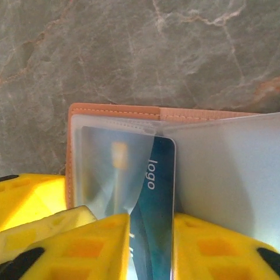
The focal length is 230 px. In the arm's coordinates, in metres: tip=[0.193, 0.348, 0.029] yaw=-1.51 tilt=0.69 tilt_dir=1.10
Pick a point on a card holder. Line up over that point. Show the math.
Card holder: at (112, 109)
Where the gripper would land: (150, 223)
Offset right in the picture ~ -0.031 m
Offset up in the picture ~ 0.047 m
Picture right, in the arm's axes = (cos(yaw), sin(yaw)) = (cos(-1.51), sin(-1.51)) = (0.061, -0.998)
Picture up, in the arm's axes = (-sin(yaw), cos(yaw)) = (0.998, 0.061)
Move = offset right * picture right + offset up * picture up = -0.031 * (0.061, -0.998) + 0.047 * (0.998, 0.061) = (0.045, 0.034) m
Goal = tip + move = (0.193, 0.348) + (0.045, 0.034) = (0.238, 0.382) m
Distance to move = sqrt(0.045**2 + 0.034**2) = 0.056 m
Lined up before the move (within 0.02 m)? 0.056 >= 0.02, so no
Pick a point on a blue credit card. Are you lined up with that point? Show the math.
Blue credit card: at (158, 186)
Where the gripper would land: (150, 223)
Offset right in the picture ~ 0.004 m
Offset up in the picture ~ 0.017 m
Picture right, in the arm's axes = (cos(yaw), sin(yaw)) = (cos(-1.51), sin(-1.51)) = (0.061, -0.998)
Picture up, in the arm's axes = (-sin(yaw), cos(yaw)) = (0.998, 0.061)
Move = offset right * picture right + offset up * picture up = 0.004 * (0.061, -0.998) + 0.017 * (0.998, 0.061) = (0.017, -0.003) m
Goal = tip + move = (0.193, 0.348) + (0.017, -0.003) = (0.210, 0.345) m
Distance to move = sqrt(0.017**2 + (-0.003)**2) = 0.017 m
Lined up (within 0.02 m)? 0.017 < 0.02, so yes
